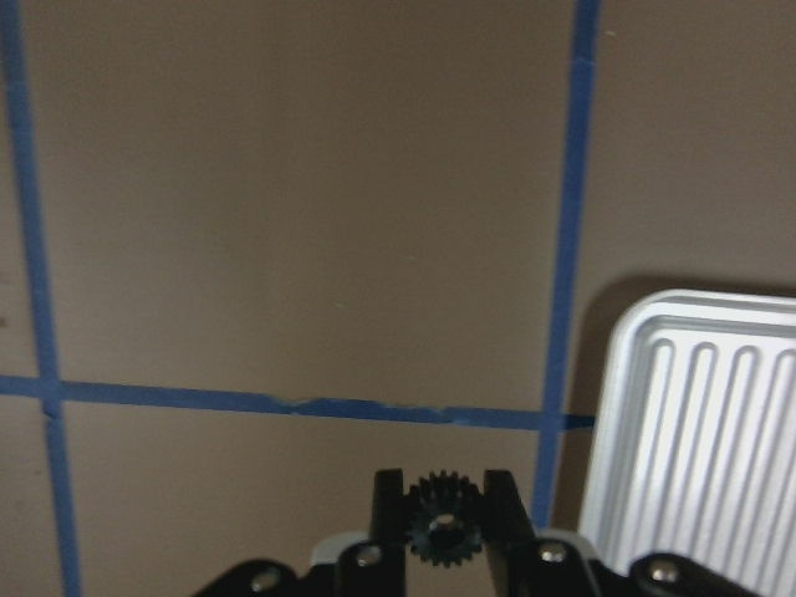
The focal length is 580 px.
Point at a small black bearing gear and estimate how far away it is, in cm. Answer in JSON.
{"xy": [443, 503], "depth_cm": 14.0}
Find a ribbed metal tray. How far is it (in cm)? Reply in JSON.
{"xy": [692, 469], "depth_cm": 28.6}
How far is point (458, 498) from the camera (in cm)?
14.1
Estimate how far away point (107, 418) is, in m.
0.278
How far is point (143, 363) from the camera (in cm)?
27.1
